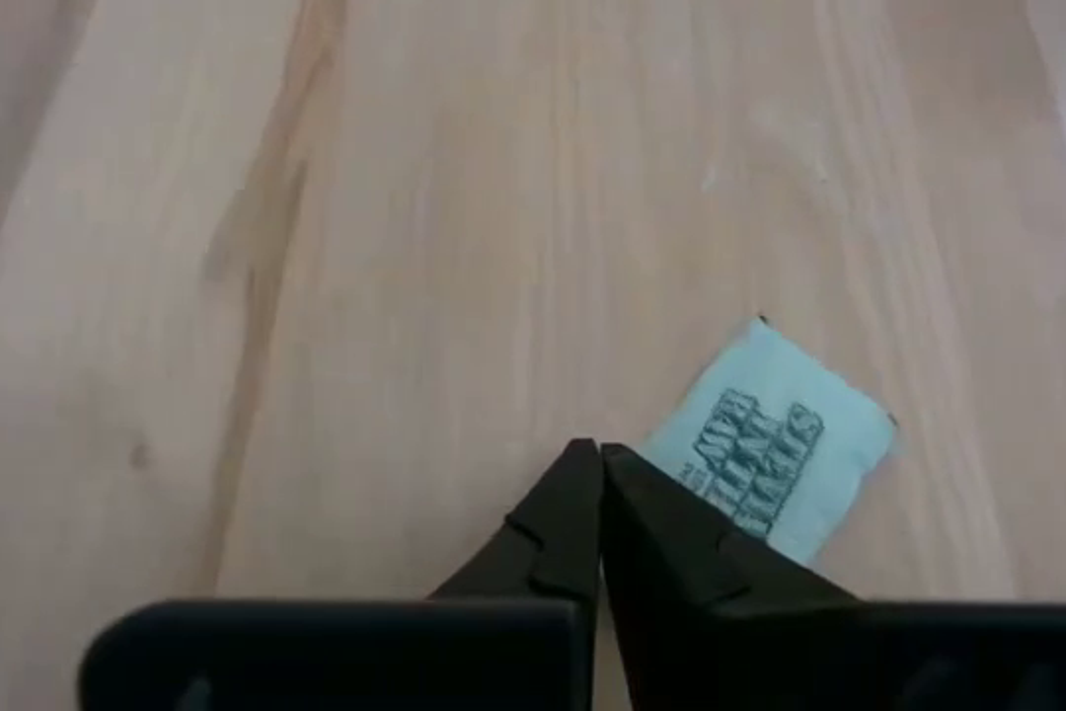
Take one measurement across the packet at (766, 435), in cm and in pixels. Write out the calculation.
Actual span ≈ 3.6 cm
Edges: (695, 382), (854, 500)
Span in the image = √((854 - 695)² + (500 - 382)²) = 198 px
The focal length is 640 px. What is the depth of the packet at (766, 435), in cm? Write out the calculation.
Distance from the camera = focal length × actual span / span in the image = 640 × 3.6 / 198 = 11.6 cm
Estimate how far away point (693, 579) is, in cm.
6.2
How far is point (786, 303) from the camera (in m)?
0.13
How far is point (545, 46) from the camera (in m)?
0.13
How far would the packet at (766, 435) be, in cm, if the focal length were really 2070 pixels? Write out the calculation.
Distance from the camera = focal length × actual span / span in the image = 2070 × 3.6 / 198 = 37.6 cm
